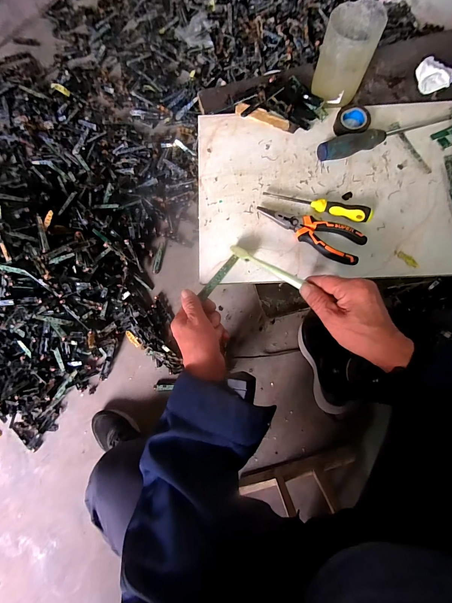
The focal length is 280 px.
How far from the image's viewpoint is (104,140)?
0.928 meters

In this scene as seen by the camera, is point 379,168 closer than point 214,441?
No

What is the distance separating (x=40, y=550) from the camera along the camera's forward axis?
686mm

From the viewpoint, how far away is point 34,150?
930 millimetres

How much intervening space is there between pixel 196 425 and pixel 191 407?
0.064 feet

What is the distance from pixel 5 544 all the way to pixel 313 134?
45.05 inches

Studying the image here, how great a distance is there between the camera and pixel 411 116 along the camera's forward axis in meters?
0.454

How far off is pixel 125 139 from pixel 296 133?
27.79 inches

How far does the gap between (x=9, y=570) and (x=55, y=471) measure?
0.235 m

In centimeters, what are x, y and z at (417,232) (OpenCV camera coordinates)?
(28.0, -10.0, 41.5)

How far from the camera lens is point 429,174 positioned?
1.431 feet

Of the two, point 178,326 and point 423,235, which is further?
point 423,235

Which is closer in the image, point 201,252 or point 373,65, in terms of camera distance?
point 201,252

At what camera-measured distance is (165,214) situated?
89.3cm

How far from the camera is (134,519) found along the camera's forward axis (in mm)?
287

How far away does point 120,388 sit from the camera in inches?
30.70

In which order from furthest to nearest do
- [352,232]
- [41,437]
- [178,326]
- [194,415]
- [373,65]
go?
[41,437] → [373,65] → [352,232] → [178,326] → [194,415]

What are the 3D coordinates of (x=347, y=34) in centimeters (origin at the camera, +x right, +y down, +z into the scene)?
(17.6, -39.0, 41.7)

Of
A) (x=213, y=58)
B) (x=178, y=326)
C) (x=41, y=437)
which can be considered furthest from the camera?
(x=213, y=58)

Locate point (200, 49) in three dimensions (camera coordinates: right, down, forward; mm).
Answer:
(-93, -911, 1027)

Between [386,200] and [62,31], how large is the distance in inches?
52.93

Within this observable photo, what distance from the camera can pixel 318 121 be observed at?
45.5 cm

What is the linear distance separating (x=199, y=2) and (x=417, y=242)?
123.6 centimetres
